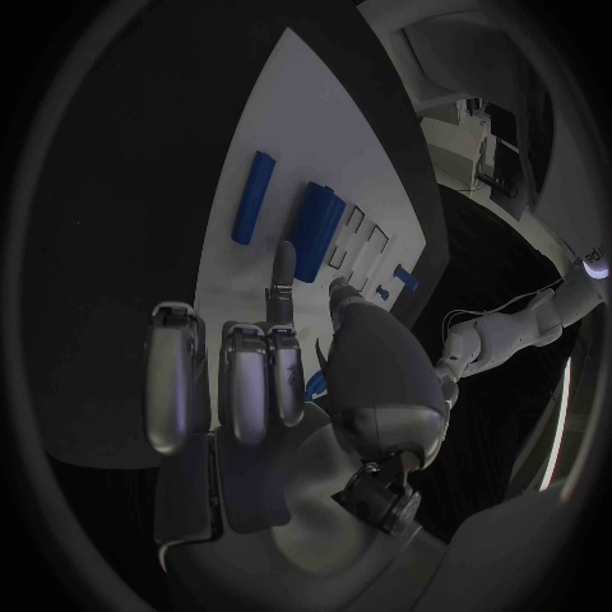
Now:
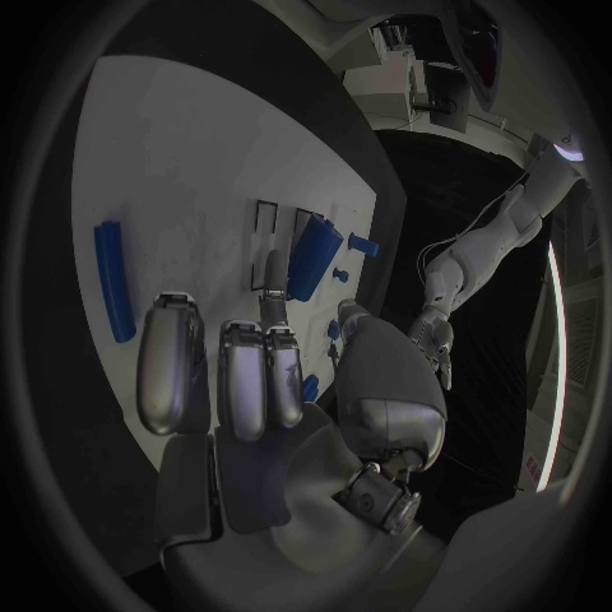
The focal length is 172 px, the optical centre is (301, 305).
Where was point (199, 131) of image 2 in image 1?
[333, 134]
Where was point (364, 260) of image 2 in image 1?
[402, 289]
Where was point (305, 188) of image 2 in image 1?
[380, 211]
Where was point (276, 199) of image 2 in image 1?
[361, 209]
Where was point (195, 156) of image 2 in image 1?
[326, 149]
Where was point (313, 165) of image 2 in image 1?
[390, 196]
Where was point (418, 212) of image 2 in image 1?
[456, 276]
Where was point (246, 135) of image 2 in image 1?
[358, 154]
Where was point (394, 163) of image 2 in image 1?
[446, 221]
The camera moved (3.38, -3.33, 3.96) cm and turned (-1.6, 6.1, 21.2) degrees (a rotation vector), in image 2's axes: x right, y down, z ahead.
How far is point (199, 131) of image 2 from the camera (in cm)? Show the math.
Same point in image 1: (333, 134)
Lens distortion: too large to triangulate
Estimated depth ≈ 7.5 cm
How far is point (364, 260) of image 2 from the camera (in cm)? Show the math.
Same point in image 1: (402, 289)
Lens distortion: too large to triangulate
Estimated depth ≈ 34.1 cm
